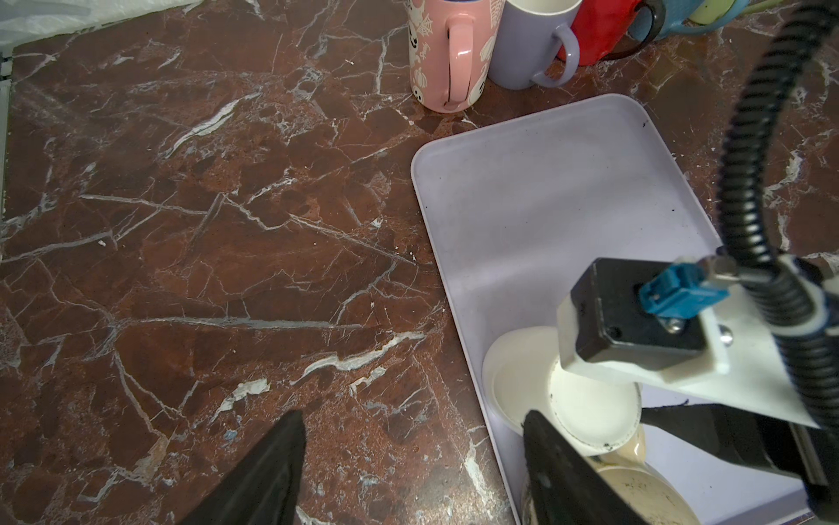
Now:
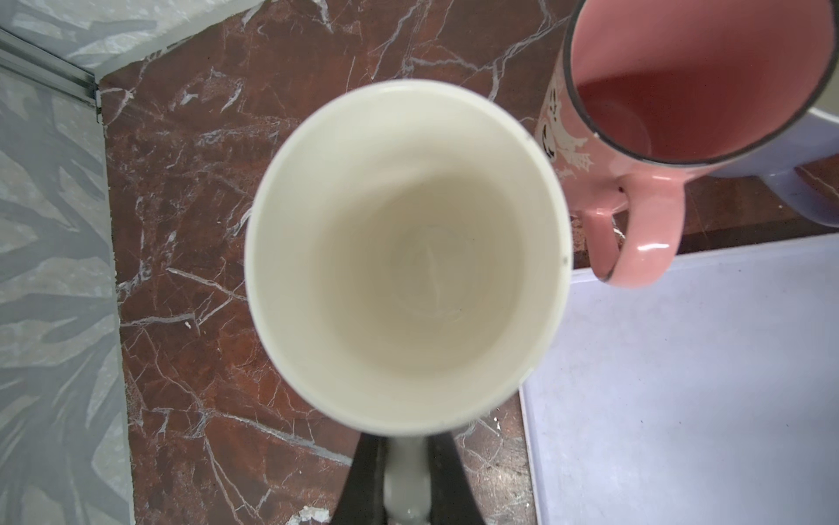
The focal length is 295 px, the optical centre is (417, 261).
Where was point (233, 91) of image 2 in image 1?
[171, 54]
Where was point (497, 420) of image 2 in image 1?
[412, 254]
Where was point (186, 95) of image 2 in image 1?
[120, 57]
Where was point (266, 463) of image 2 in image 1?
[194, 355]
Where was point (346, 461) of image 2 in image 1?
[284, 324]
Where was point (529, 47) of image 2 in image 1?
[403, 30]
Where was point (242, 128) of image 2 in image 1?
[179, 79]
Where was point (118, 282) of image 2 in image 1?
[6, 219]
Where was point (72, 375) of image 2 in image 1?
out of view
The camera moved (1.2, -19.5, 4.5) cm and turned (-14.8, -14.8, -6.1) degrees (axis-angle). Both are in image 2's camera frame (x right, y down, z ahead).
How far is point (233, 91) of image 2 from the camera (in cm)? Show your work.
Match in image 1: (171, 54)
Lens distortion: small, but non-square pixels can throw off triangulation
Depth ≈ 30.5 cm
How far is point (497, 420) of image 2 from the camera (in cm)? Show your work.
Match in image 1: (412, 254)
Lens distortion: small, but non-square pixels can throw off triangulation
Depth ≈ 23.1 cm
